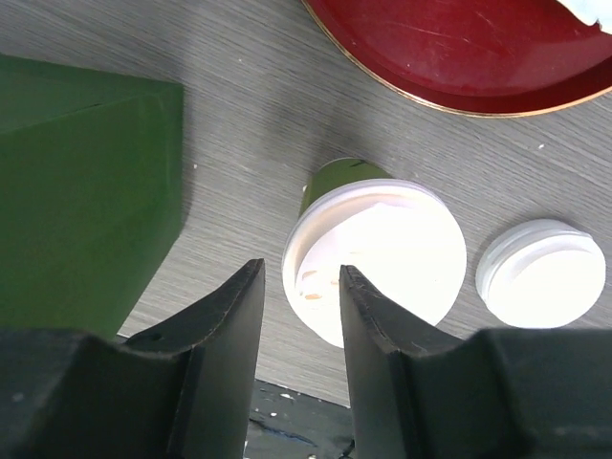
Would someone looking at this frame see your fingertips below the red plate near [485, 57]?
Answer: Yes
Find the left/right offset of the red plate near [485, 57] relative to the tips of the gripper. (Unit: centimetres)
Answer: Right 11.7 cm
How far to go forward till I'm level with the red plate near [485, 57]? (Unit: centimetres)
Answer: ~15.7 cm
